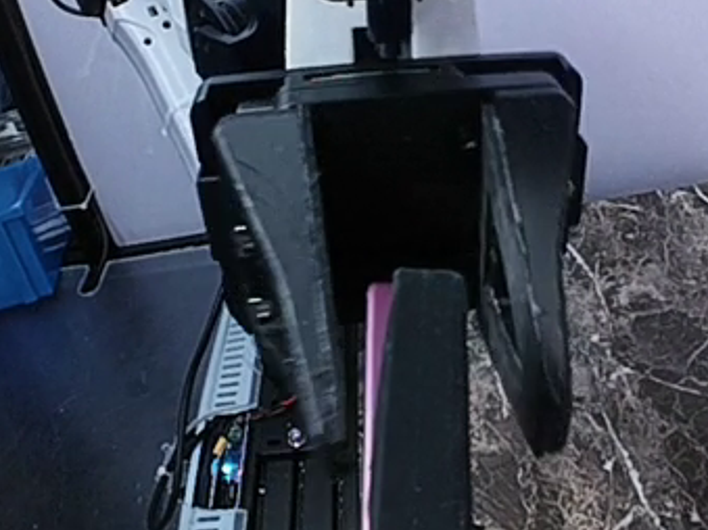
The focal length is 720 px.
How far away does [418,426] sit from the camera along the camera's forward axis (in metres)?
0.077

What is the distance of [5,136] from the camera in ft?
3.498

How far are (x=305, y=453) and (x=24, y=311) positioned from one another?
0.399m

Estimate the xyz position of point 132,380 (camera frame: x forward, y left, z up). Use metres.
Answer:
(0.619, 0.199, -0.105)

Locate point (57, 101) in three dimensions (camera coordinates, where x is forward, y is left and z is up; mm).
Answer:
(674, 304, 161)

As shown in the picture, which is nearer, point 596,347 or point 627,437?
point 627,437

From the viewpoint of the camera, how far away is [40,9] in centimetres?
61.4

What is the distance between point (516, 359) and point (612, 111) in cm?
62.3

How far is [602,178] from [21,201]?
614mm

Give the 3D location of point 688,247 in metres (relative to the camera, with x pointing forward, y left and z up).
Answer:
(0.607, -0.305, 0.013)

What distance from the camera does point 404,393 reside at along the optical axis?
0.080 m

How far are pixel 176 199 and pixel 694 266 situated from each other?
1.719 feet

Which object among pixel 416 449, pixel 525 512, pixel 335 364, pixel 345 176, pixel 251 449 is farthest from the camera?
pixel 251 449

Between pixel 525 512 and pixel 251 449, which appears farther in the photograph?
pixel 251 449

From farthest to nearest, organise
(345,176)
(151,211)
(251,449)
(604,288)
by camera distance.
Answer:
(151,211), (604,288), (251,449), (345,176)

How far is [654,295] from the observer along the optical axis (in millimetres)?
572

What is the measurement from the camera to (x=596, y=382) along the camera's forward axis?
516 millimetres

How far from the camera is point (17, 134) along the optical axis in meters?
1.059

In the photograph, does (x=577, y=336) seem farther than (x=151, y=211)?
No

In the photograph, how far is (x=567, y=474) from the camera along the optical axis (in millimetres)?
459

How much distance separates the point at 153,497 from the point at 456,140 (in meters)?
0.427

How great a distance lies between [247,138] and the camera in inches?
6.05

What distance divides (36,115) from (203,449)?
378 millimetres
